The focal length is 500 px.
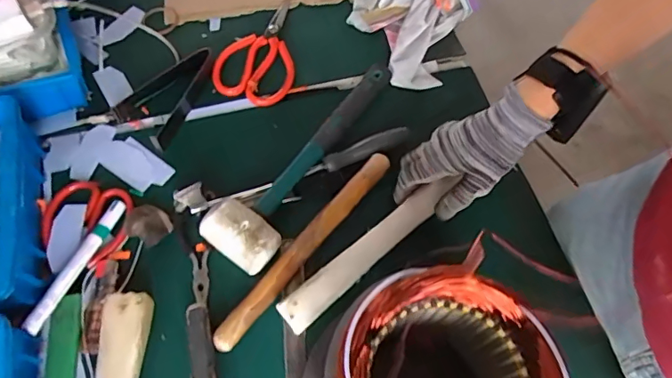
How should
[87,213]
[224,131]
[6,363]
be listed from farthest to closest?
[224,131]
[87,213]
[6,363]

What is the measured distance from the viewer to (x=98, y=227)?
49.4 cm

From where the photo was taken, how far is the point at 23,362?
41.5 cm

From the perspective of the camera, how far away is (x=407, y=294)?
0.322 m

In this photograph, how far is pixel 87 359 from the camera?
17.70 inches

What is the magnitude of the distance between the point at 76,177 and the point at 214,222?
18.0 centimetres

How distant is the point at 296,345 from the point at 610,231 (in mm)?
315

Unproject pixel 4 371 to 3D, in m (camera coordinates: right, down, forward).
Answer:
(-0.258, 0.142, 0.388)

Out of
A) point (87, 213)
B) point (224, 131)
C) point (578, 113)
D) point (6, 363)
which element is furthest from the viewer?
point (224, 131)

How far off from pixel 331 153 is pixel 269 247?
13.1cm

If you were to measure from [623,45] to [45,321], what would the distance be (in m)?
0.551

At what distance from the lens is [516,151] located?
45.7cm

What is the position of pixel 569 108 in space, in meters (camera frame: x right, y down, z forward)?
(0.207, -0.072, 0.443)

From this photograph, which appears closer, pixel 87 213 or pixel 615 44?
pixel 615 44

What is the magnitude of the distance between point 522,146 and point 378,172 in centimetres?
14.5

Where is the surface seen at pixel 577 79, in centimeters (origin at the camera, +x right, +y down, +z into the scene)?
(20.6, -9.4, 42.6)

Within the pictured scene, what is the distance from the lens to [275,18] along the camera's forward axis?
2.035 feet

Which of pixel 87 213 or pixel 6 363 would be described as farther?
pixel 87 213

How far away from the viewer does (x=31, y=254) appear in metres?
0.458

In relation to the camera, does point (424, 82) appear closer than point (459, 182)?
No

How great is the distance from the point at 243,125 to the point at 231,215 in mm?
145

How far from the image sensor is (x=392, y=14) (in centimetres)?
63.8

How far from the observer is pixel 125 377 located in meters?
0.433
